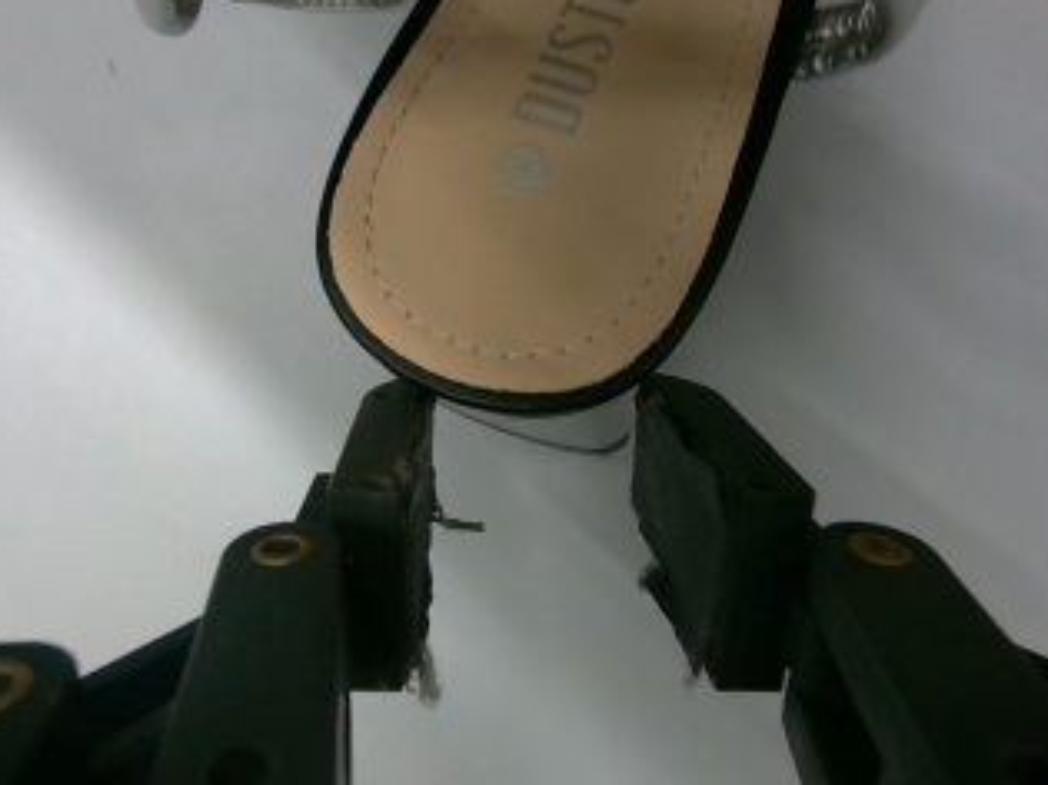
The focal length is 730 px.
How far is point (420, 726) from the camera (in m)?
0.152
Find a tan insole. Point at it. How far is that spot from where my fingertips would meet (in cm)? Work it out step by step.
Where the fingertips would meet: at (528, 427), depth ≈ 11.2 cm
Tan insole: at (537, 174), depth ≈ 8.7 cm
Forward = object depth − fingertip depth = 8.7 − 11.2 = -2.5 cm
Right of the fingertips ≈ -0.1 cm
Down from the fingertips ≈ -3.2 cm
Straight-line distance = √(forward² + right² + down²) = √((-2.5)² + (-0.1)² + (-3.2)²) = 4.1 cm
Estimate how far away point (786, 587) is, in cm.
7.4
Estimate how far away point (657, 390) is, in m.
0.095
